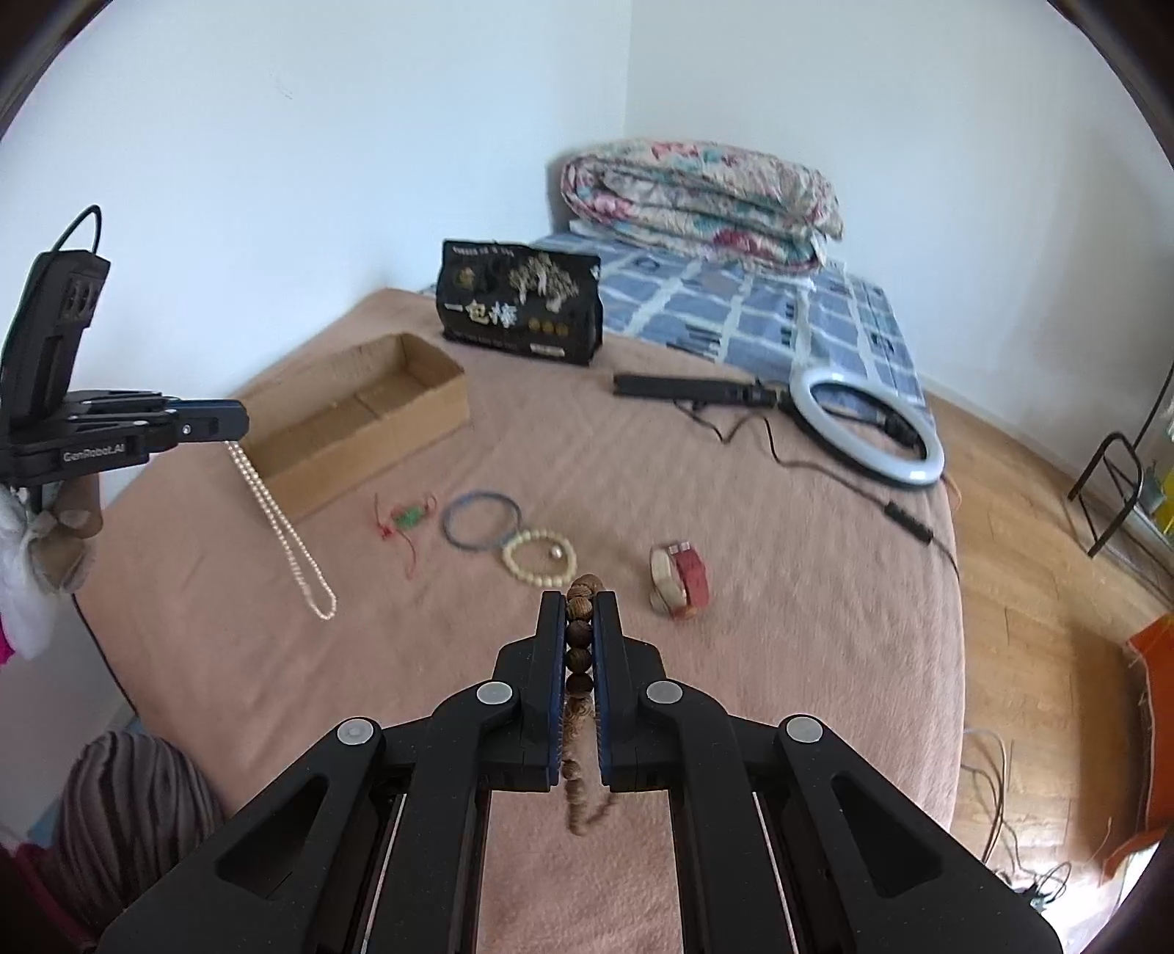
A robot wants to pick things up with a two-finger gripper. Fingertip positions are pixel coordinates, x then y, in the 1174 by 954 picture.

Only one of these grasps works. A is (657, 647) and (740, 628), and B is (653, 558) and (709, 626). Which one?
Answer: B

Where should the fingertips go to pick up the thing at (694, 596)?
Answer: [[641, 597], [720, 580]]

